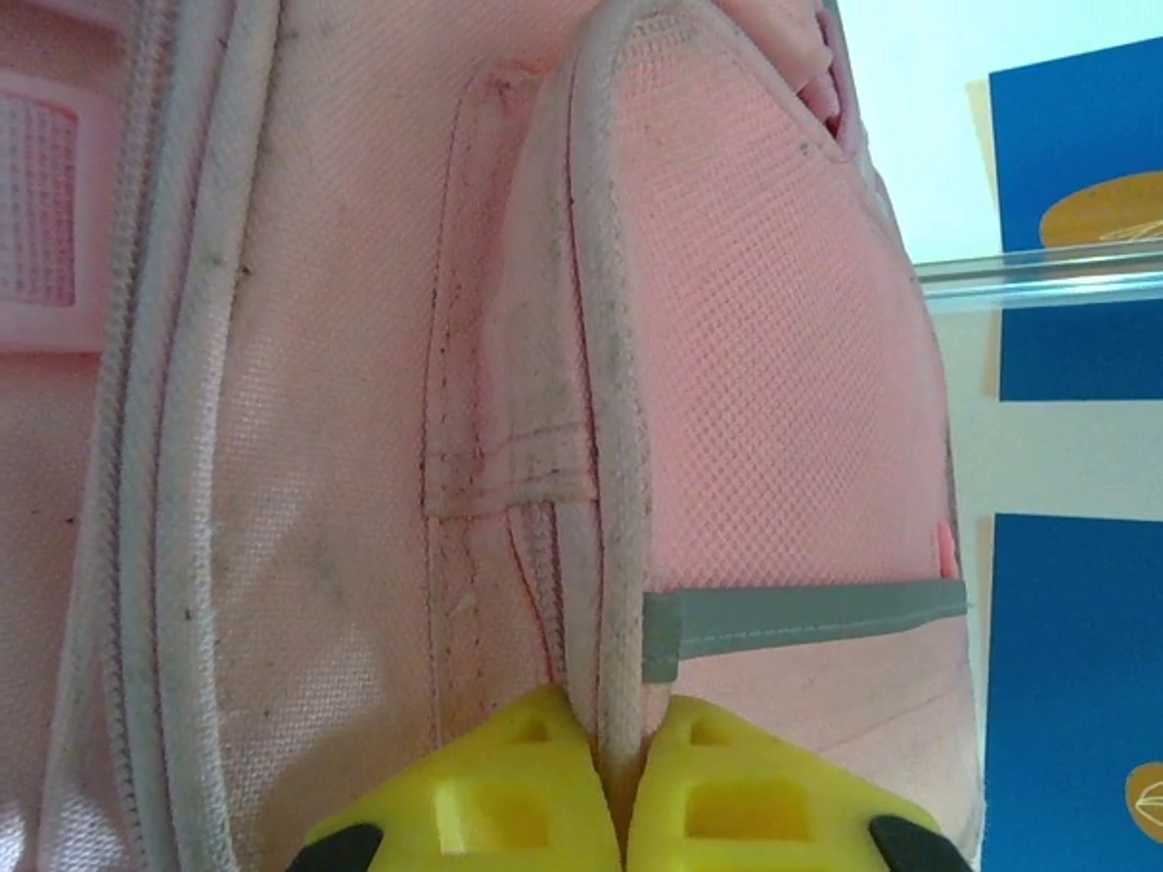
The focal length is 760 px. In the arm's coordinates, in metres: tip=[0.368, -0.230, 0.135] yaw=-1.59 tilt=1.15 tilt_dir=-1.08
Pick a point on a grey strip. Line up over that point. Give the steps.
Grey strip: pixel (704, 621)
Spot straight below the gripper: (477, 713)
Offset right in the image ~ 0.010 m
Offset up in the image ~ 0.013 m
Image right, in the arm's axes = (cos(yaw), sin(yaw)) = (cos(-1.59), sin(-1.59)) = (-0.019, -1.000)
Image up, in the arm's axes = (-sin(yaw), cos(yaw)) = (1.000, -0.019)
Move = offset right * image right + offset up * image up = 0.010 * (-0.019, -1.000) + 0.013 * (1.000, -0.019) = (0.013, -0.010) m
Goal = tip + move = (0.368, -0.230) + (0.013, -0.010) = (0.381, -0.240) m
Length of the move = sqrt(0.013**2 + (-0.010)**2) = 0.016 m
Lined up before moving (within 0.02 m)? 0.016 < 0.02, so yes
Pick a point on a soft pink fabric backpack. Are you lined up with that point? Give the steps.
Soft pink fabric backpack: pixel (518, 372)
Spot straight below the gripper: (477, 713)
Offset right in the image ~ -0.008 m (measured parallel to the ground, though from here the point appears right of the landing spot)
Offset up in the image ~ 0.046 m
Image right, in the arm's axes = (cos(yaw), sin(yaw)) = (cos(-1.59), sin(-1.59)) = (-0.019, -1.000)
Image up, in the arm's axes = (-sin(yaw), cos(yaw)) = (1.000, -0.019)
Move = offset right * image right + offset up * image up = -0.008 * (-0.019, -1.000) + 0.046 * (1.000, -0.019) = (0.046, 0.007) m
Goal = tip + move = (0.368, -0.230) + (0.046, 0.007) = (0.414, -0.223) m
Length of the move = sqrt(0.046**2 + 0.007**2) = 0.047 m
Lined up (within 0.02 m)? 0.047 >= 0.02, so no
